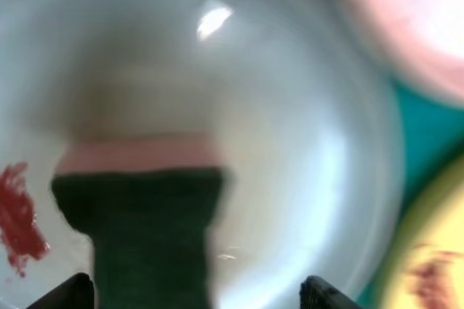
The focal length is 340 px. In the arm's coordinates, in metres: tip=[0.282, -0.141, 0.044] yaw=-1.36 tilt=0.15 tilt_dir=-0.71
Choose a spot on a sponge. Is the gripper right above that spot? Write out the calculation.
Sponge: pixel (149, 256)
Spot straight below the gripper: (187, 258)
Error right in the image ≈ -0.012 m
Error up in the image ≈ 0.003 m
Image right, in the arm's axes = (cos(yaw), sin(yaw)) = (cos(-1.36), sin(-1.36)) = (0.209, -0.978)
Image up, in the arm's axes = (-sin(yaw), cos(yaw)) = (0.978, 0.209)
Move = error right × image right + error up × image up = -0.012 × (0.209, -0.978) + 0.003 × (0.978, 0.209) = (0.000, 0.012) m
Goal = tip + move = (0.282, -0.141) + (0.000, 0.012) = (0.282, -0.129) m
Distance to move = √(0.000² + 0.012²) = 0.012 m
Lined up (within 0.02 m)? 0.012 < 0.02, so yes
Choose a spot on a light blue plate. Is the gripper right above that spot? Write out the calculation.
Light blue plate: pixel (301, 171)
Spot straight below the gripper: (187, 258)
Error right in the image ≈ 0.050 m
Error up in the image ≈ 0.017 m
Image right, in the arm's axes = (cos(yaw), sin(yaw)) = (cos(-1.36), sin(-1.36)) = (0.209, -0.978)
Image up, in the arm's axes = (-sin(yaw), cos(yaw)) = (0.978, 0.209)
Move = error right × image right + error up × image up = 0.050 × (0.209, -0.978) + 0.017 × (0.978, 0.209) = (0.027, -0.045) m
Goal = tip + move = (0.282, -0.141) + (0.027, -0.045) = (0.309, -0.186) m
Distance to move = √(0.027² + (-0.045)²) = 0.052 m
Lined up (within 0.02 m)? 0.052 ≥ 0.02, so no
